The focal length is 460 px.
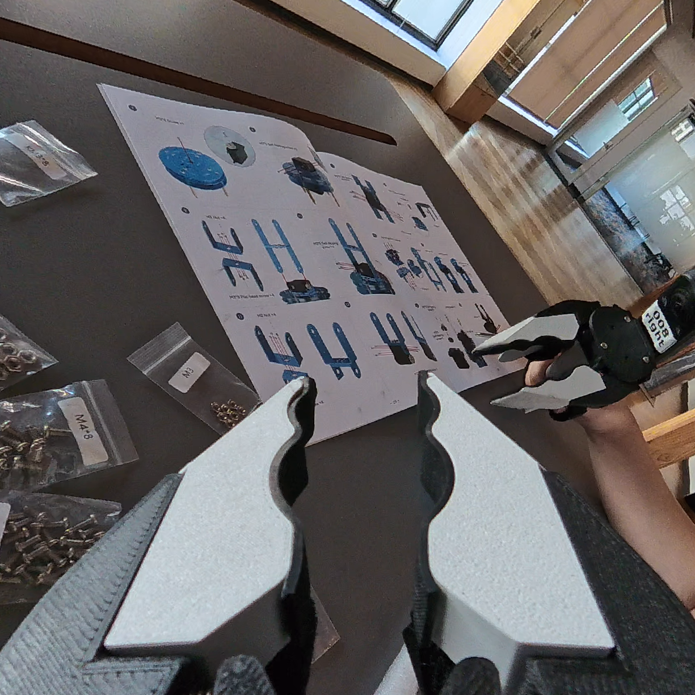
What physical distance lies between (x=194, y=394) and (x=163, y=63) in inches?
12.25

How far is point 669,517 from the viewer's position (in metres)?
0.441

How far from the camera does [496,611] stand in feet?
0.198

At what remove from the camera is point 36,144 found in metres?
0.280

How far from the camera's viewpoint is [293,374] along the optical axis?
0.989 ft

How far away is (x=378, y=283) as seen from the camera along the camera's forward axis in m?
0.409

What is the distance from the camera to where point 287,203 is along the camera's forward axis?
1.294 feet

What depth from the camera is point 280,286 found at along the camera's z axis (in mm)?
341

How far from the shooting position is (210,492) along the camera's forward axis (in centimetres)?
8.8

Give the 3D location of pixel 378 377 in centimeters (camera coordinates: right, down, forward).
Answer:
(2.5, 2.5, 34.6)

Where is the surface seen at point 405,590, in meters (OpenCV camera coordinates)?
(0.035, 0.145, 0.251)

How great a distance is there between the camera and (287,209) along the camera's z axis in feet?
1.286

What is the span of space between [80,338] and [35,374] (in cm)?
2.9

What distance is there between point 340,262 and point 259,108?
0.226 meters

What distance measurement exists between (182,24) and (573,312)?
1.458ft

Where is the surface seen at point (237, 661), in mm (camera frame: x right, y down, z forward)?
(-15, 42, 55)
